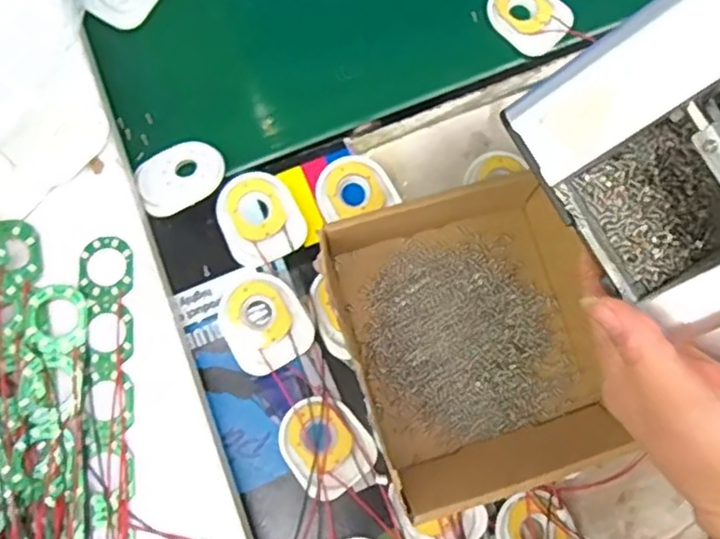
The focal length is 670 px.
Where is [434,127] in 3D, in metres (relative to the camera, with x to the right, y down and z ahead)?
(0.050, -0.094, 0.447)

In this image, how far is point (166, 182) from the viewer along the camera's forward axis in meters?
0.434

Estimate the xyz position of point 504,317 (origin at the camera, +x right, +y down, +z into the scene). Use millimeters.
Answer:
(88, 29, 410)

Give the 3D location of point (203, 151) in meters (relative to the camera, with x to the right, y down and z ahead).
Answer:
(-0.104, -0.078, 0.444)

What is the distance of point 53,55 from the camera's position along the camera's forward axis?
16.45 inches

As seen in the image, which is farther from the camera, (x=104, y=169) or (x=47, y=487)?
(x=104, y=169)

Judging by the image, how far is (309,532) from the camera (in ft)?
1.298

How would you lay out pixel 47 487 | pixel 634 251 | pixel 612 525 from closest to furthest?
pixel 634 251 → pixel 47 487 → pixel 612 525

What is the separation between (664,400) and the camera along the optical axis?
235 mm

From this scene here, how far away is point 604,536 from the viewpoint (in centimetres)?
40.4

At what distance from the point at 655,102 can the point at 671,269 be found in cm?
8.1

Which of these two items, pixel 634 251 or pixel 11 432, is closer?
pixel 634 251

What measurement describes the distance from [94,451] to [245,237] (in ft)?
0.496

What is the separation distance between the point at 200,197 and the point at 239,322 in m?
0.086

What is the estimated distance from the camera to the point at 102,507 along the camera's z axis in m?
0.365

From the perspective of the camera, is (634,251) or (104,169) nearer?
(634,251)

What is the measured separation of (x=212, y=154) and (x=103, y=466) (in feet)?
0.665

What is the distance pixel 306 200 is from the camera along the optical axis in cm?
43.3

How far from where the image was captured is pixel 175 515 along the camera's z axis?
1.207ft

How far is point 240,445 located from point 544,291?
0.210 meters

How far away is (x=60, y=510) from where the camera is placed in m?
0.360

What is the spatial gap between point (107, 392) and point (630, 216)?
0.290 metres

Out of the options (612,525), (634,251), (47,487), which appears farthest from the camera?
(612,525)
